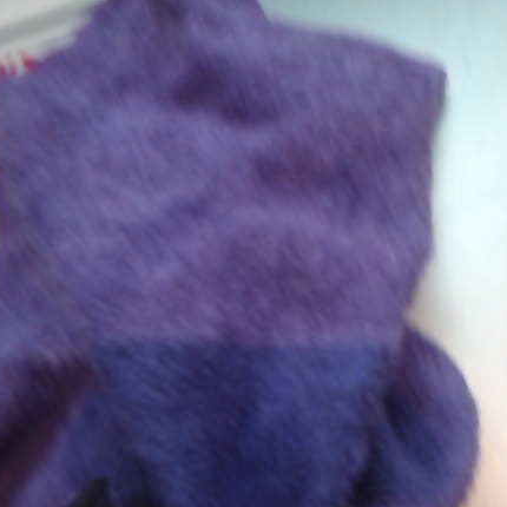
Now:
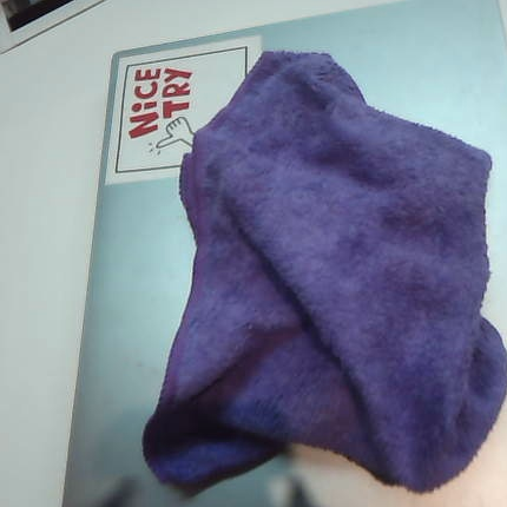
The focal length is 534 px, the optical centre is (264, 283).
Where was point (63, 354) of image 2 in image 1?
out of view
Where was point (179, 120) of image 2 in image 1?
hidden
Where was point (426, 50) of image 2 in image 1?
out of view
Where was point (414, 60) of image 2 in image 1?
out of view
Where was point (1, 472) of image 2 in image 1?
out of view
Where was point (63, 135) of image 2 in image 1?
out of view
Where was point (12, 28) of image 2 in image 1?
out of view
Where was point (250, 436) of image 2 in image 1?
out of view
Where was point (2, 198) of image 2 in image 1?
out of view
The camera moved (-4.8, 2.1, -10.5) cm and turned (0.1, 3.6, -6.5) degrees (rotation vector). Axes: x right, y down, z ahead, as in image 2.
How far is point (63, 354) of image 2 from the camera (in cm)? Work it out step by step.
Same point in image 1: out of view, so can't triangulate
Depth ≈ 30.0 cm
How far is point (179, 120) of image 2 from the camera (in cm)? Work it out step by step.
Same point in image 1: hidden, so can't triangulate
Depth ≈ 31.6 cm
